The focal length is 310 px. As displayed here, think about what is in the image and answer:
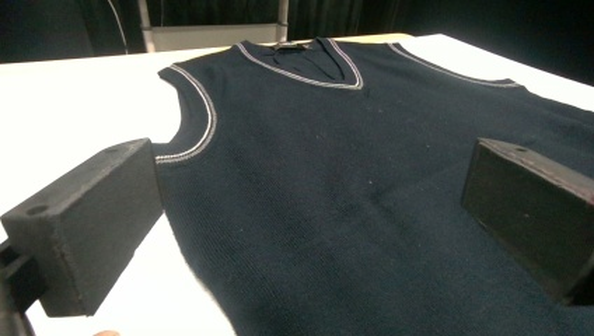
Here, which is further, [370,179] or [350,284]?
[370,179]

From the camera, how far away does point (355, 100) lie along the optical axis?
342mm

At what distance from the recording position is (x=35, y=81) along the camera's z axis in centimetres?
30.0

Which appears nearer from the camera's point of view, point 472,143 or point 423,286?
point 423,286

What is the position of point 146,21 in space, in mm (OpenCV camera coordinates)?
(-697, -678, 1395)

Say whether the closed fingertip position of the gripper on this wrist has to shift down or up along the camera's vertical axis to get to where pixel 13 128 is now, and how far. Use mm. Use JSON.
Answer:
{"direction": "up", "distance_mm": 27}

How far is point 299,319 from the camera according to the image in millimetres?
140

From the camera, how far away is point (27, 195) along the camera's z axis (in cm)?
18.8

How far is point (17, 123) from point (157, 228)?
174mm

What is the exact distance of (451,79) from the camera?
43.6 centimetres

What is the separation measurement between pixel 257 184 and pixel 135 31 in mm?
1568

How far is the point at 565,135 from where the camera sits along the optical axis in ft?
1.085

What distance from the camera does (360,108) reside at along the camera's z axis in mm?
326

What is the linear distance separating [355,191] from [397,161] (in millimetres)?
60

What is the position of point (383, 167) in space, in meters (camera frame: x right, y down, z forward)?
(0.069, -0.001, 0.245)

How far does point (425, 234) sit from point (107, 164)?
0.589ft

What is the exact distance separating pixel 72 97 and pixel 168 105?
0.089 metres

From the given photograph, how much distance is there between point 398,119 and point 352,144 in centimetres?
8.1

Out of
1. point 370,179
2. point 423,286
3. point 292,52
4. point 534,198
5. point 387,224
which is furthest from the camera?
point 292,52

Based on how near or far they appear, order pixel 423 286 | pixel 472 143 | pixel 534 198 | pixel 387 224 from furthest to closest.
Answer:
1. pixel 472 143
2. pixel 387 224
3. pixel 423 286
4. pixel 534 198

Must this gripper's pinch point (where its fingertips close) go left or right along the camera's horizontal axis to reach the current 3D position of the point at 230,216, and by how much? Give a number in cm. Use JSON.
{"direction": "left", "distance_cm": 4.5}

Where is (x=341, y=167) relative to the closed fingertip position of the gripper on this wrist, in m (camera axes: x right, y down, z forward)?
(0.030, 0.004, 0.130)

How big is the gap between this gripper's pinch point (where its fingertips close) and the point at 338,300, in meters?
0.082

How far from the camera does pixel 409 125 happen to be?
1.013ft

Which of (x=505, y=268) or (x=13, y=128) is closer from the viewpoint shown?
(x=505, y=268)

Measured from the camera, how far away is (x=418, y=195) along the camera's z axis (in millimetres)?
222

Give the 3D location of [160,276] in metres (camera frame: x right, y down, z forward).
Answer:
(-0.070, 0.055, 0.155)
